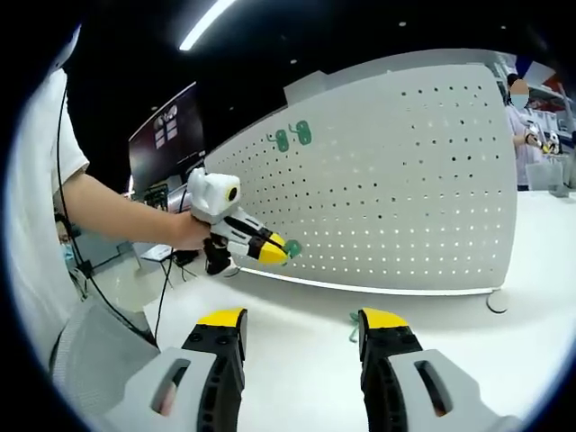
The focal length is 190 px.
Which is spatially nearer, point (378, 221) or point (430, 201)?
point (430, 201)

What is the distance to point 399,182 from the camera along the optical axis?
250 millimetres

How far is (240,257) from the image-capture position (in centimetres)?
56.5

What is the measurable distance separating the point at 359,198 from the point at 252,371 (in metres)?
0.319

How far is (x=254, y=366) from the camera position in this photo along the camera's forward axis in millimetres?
220

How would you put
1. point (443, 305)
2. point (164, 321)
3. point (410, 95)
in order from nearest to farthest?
point (410, 95), point (443, 305), point (164, 321)

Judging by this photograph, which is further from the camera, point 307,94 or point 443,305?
point 307,94

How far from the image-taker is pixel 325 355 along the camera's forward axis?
0.222m

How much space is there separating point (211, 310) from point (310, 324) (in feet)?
0.824

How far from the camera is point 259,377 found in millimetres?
199

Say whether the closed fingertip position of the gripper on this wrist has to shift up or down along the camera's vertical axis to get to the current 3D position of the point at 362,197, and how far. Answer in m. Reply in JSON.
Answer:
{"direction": "up", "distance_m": 0.094}

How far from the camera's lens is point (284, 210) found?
1.294 ft

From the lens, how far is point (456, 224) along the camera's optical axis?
213mm

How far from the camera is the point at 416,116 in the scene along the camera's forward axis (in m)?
0.200

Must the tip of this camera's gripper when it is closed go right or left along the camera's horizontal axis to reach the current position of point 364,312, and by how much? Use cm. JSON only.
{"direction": "right", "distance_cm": 2.6}

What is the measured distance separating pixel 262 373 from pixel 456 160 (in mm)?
408

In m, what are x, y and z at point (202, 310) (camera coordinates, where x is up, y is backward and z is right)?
(-0.221, -0.389, -0.239)

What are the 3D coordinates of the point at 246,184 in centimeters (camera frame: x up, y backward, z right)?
(8.7, -43.8, -12.6)

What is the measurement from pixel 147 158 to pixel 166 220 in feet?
2.507

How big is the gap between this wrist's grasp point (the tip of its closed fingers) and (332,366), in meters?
0.162

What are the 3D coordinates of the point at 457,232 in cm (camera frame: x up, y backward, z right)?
(-1.7, -21.5, 24.1)

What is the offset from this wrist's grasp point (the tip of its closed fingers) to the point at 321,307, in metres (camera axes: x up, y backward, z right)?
(-0.108, -0.208, 0.032)

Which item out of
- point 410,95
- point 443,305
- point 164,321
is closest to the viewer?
point 410,95

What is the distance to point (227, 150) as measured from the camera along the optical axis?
0.439 m

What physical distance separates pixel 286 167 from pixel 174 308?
1.573ft

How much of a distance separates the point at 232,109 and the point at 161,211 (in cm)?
360.8

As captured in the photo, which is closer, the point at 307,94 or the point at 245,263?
the point at 245,263
